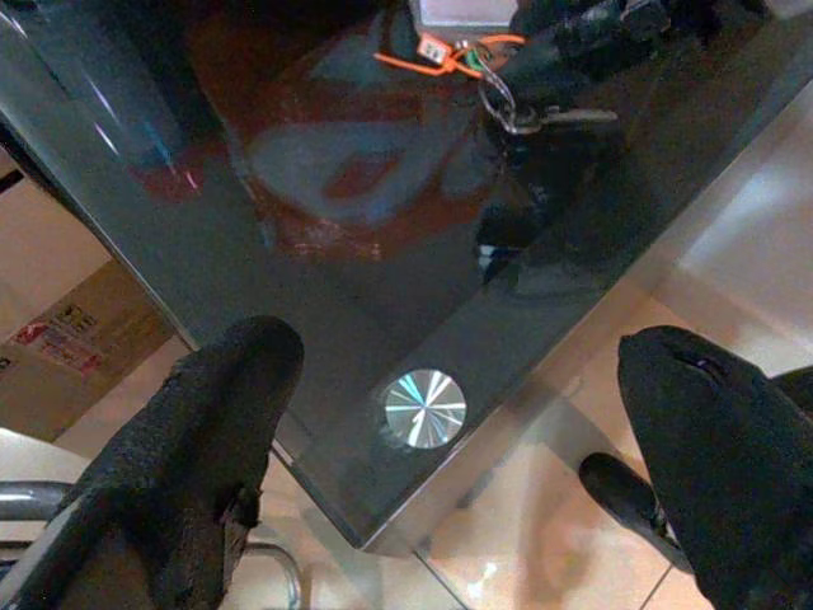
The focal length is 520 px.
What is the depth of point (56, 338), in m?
0.70
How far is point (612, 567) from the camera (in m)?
0.69
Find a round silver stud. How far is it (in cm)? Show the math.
Location: (424, 409)
Edge pixels: (384, 415), (465, 404)
Size in pixels = √((465 − 384)² + (415 − 404)²) = 82 px
Actual size ≈ 3.0 cm
Distance from the camera = focal length × actual size / size in pixels = 520 × 3.0 / 82 = 19.0 cm
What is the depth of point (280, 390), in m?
0.09
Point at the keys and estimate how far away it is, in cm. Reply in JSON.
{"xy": [516, 108], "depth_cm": 24.7}
